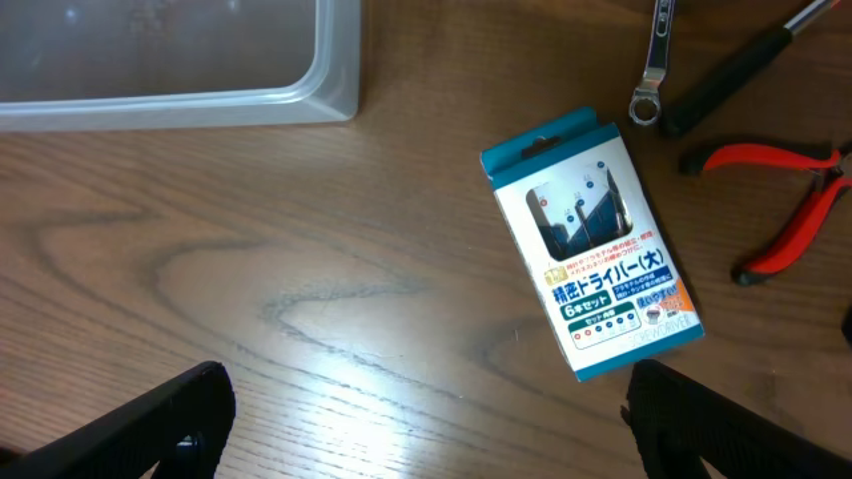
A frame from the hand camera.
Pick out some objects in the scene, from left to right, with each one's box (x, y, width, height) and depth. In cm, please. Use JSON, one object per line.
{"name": "screwdriver set box", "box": [481, 108, 223, 273], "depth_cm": 24.7}
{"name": "silver wrench", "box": [630, 0, 45, 126], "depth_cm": 25.7}
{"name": "black screwdriver", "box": [660, 0, 180, 137], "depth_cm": 24.5}
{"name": "red pliers", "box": [680, 142, 172, 144], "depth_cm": 24.3}

